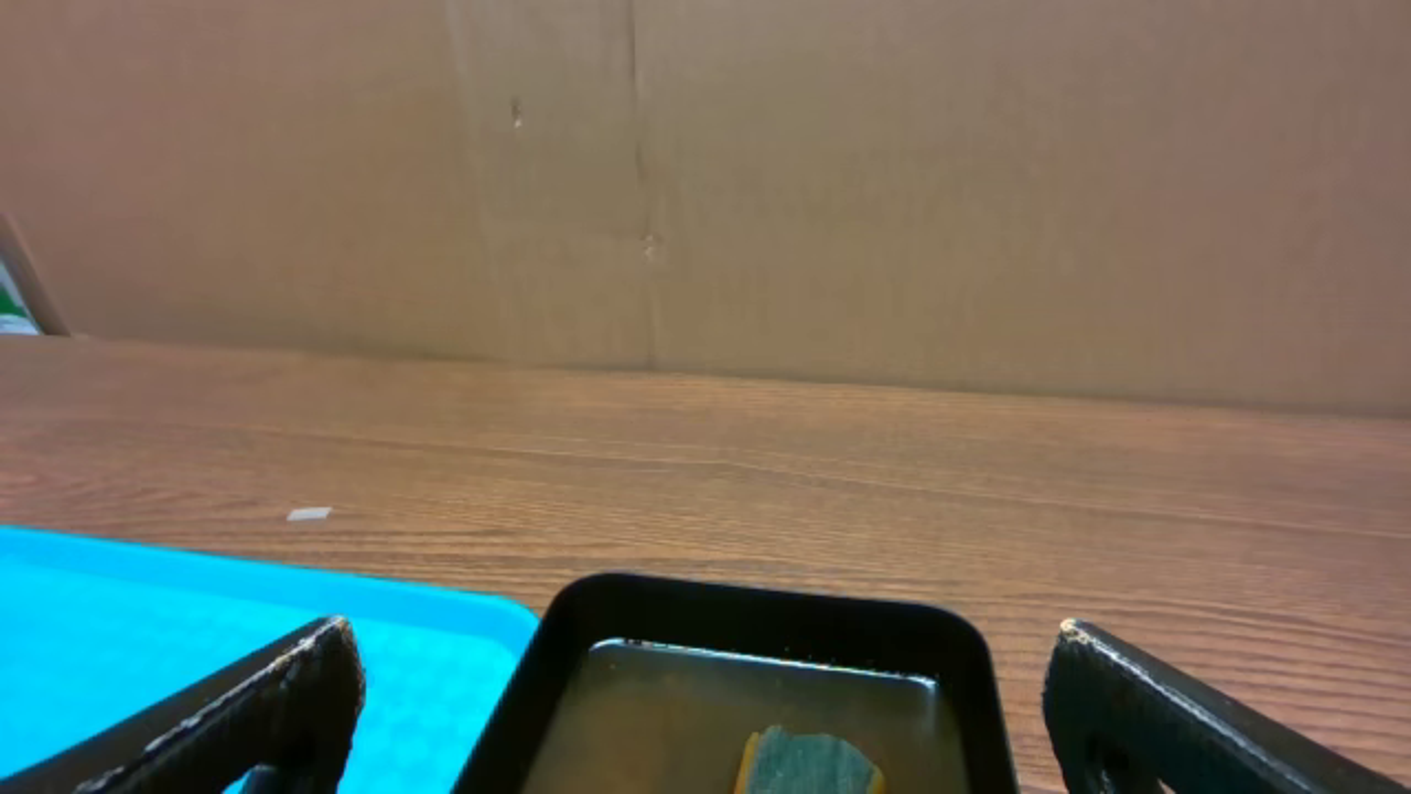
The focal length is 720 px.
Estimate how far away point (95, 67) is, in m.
0.648
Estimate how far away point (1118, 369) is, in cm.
58.6
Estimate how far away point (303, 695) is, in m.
0.082
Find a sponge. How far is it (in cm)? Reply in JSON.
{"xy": [810, 753], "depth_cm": 25.7}
